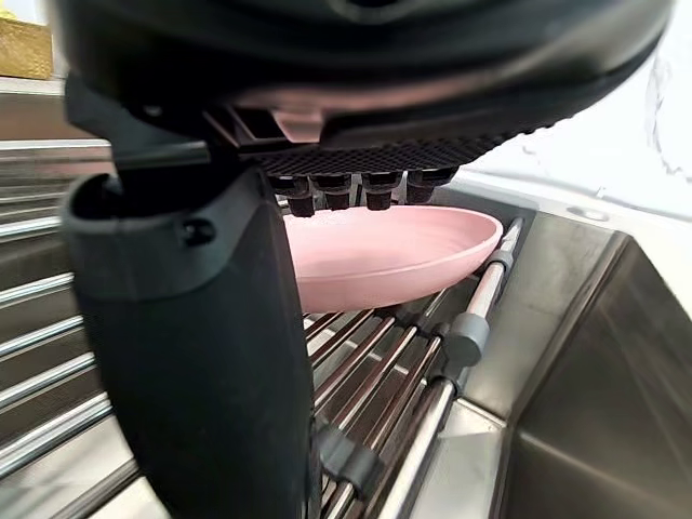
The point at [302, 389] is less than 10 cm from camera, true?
Yes
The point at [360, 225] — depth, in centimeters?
~32.5 cm
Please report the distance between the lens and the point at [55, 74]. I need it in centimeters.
~78.2 cm
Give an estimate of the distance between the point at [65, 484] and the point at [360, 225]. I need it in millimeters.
~267 mm
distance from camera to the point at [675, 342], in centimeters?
~17.8 cm
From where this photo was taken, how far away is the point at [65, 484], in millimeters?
~150 mm
